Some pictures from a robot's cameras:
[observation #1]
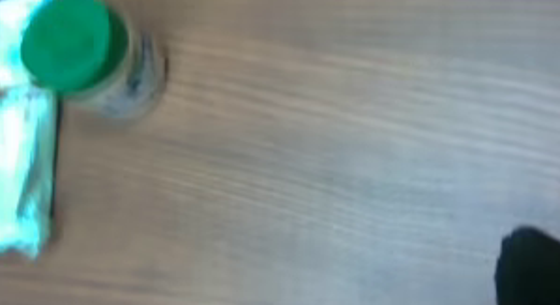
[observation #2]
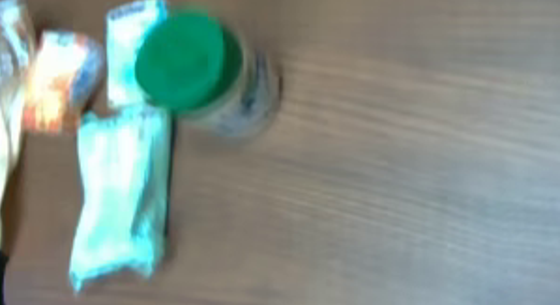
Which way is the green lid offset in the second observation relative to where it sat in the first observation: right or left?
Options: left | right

right

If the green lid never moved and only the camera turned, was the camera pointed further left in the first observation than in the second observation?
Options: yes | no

no

